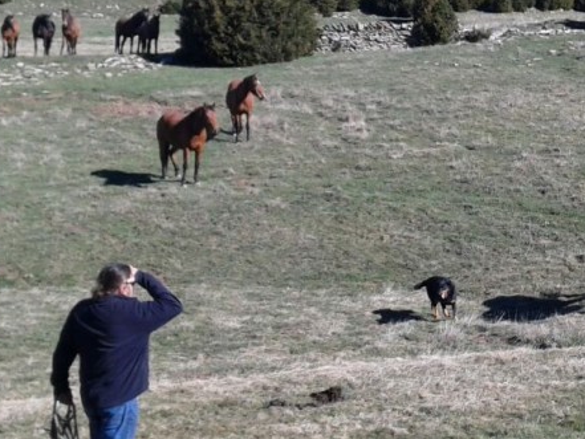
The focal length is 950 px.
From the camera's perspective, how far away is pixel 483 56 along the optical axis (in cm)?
3255

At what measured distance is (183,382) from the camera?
10.4m

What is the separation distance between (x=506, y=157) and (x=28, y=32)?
95.9 feet

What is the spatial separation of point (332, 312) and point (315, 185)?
6547mm

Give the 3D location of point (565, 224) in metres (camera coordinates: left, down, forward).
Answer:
(-5.13, 0.10, 17.41)

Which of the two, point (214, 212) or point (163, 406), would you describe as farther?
point (214, 212)

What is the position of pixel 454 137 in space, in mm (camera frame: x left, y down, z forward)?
(-4023, -2044, 23213)

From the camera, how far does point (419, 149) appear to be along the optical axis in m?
22.5

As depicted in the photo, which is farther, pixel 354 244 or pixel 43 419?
pixel 354 244

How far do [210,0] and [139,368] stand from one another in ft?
103

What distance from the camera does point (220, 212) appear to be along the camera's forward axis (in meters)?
18.8

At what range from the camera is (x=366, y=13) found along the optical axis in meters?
53.7

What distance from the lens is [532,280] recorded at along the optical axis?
49.3 ft

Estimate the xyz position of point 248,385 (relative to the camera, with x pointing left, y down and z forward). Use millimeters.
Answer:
(429, 1661, 9594)

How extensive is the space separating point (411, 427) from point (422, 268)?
27.9 ft

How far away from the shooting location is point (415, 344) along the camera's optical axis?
481 inches

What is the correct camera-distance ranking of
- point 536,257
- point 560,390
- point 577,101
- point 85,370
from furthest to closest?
1. point 577,101
2. point 536,257
3. point 560,390
4. point 85,370

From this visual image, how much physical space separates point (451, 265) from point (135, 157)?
9.46 m

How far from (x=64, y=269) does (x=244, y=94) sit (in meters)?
8.22

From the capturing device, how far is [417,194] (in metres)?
19.4

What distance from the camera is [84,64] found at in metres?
33.4

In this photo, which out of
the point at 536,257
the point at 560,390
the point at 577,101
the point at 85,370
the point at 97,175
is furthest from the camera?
the point at 577,101

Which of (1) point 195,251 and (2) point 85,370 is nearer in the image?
(2) point 85,370
